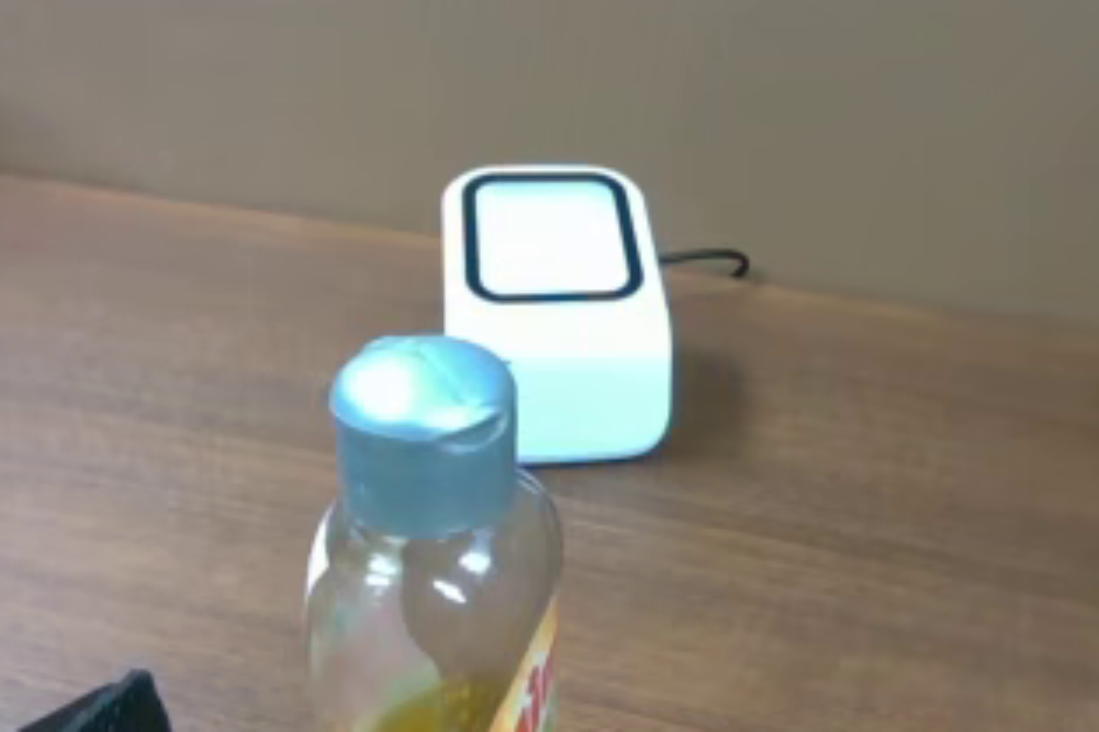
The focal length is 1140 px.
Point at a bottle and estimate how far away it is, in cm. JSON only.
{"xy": [435, 590], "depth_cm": 19.4}
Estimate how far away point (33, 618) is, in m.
0.363
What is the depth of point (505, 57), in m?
0.627
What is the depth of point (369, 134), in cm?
66.5
